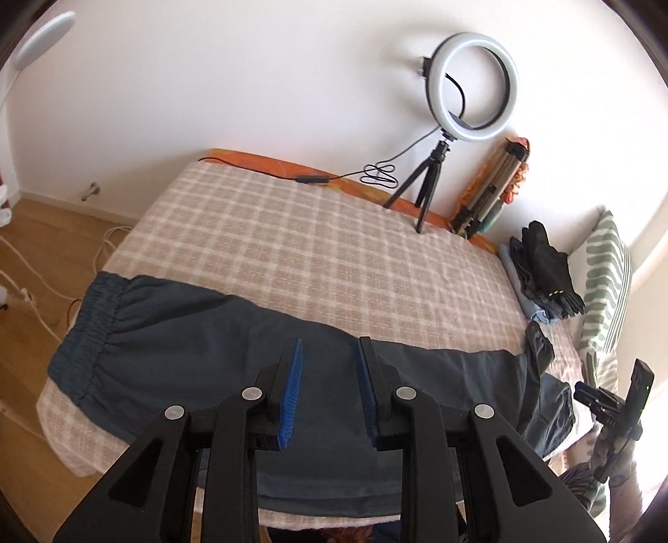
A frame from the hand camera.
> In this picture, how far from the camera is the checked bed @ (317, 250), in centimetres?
~40.0 cm.
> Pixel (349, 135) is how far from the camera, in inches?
~20.7 in.
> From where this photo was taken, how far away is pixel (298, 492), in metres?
~0.173 m.
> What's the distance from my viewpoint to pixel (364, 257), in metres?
~0.426 m.
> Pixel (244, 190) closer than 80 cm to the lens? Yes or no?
Yes.
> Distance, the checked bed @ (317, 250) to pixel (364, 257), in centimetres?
~8.0 cm.
